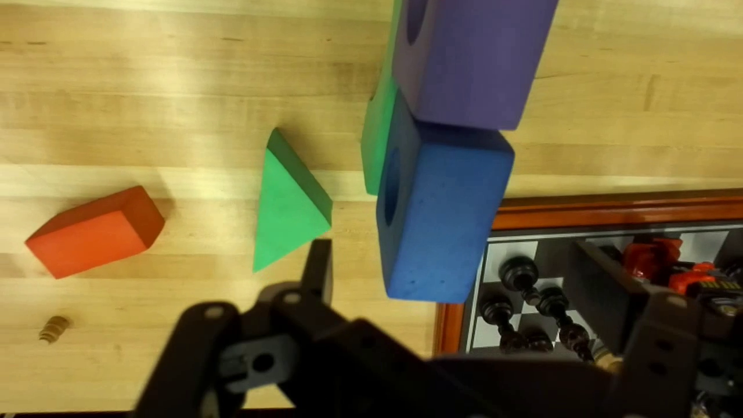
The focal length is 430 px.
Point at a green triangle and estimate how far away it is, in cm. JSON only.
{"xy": [287, 215], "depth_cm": 29.1}
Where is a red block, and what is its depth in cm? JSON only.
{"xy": [92, 238], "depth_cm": 29.1}
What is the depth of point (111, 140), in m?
0.30
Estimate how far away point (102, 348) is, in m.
0.40
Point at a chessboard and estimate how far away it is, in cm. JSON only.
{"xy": [609, 210], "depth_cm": 33.5}
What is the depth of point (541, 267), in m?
0.35
